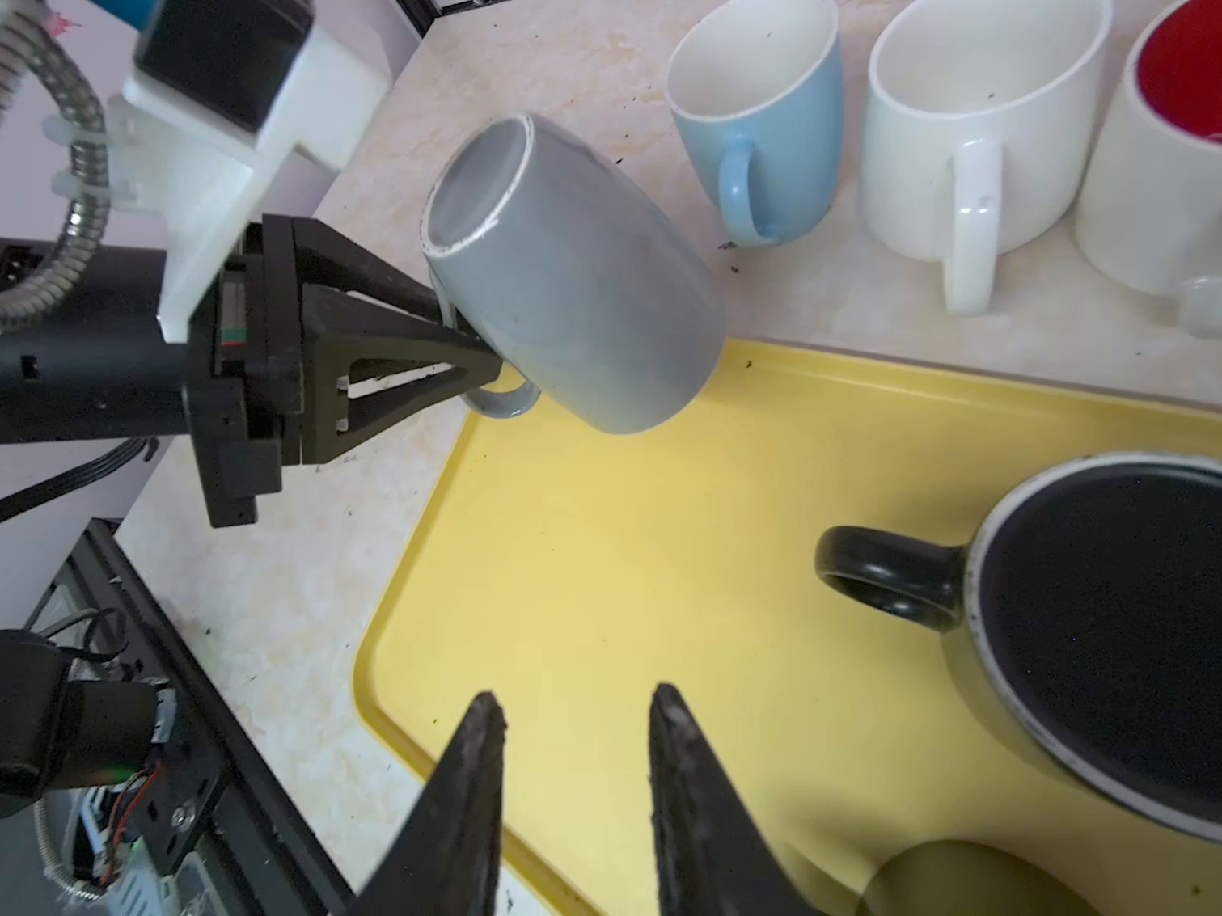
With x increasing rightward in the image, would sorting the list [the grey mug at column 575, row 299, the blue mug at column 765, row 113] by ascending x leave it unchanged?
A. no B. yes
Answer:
B
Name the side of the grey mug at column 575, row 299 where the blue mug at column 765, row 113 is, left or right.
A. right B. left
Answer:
A
